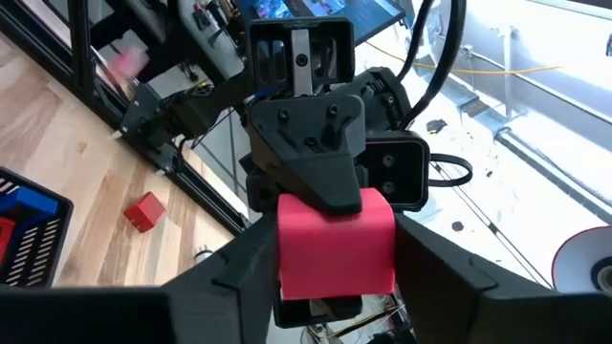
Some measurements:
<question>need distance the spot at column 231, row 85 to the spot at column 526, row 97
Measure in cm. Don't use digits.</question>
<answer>three hundred seventy centimetres</answer>
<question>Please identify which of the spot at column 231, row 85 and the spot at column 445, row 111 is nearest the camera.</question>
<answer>the spot at column 231, row 85</answer>
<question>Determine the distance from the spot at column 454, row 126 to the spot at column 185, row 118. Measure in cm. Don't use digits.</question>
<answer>four hundred two centimetres</answer>
